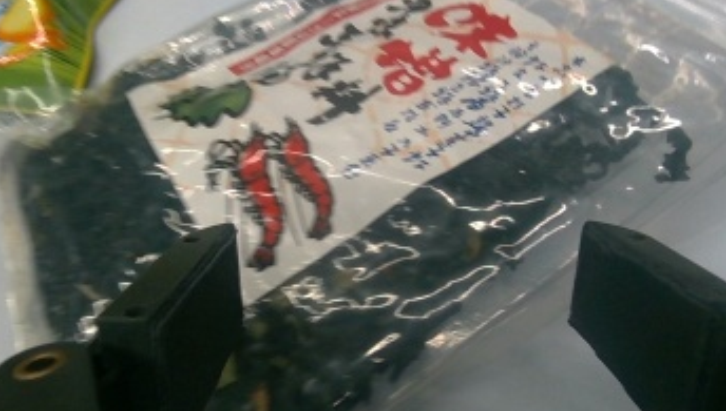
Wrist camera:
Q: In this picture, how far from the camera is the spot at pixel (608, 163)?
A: It's about 0.11 m away.
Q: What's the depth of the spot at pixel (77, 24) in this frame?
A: 0.22 m from the camera.
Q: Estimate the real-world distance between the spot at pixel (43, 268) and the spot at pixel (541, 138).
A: My estimate is 0.14 m.
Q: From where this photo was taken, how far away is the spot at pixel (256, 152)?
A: It's about 0.13 m away.
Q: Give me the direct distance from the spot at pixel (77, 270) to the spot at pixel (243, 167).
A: ~0.05 m
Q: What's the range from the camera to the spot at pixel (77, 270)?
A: Looks like 0.12 m.
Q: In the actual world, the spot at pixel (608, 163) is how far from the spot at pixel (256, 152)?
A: About 0.09 m apart.
